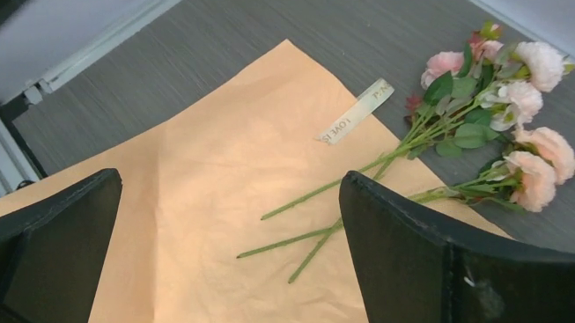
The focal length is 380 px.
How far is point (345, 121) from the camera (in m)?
0.558
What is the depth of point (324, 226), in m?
0.503
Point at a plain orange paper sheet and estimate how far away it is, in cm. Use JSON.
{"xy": [232, 158], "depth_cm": 55.4}
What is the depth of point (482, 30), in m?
0.544
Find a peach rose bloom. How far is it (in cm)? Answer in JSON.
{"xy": [533, 195], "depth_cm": 45.2}
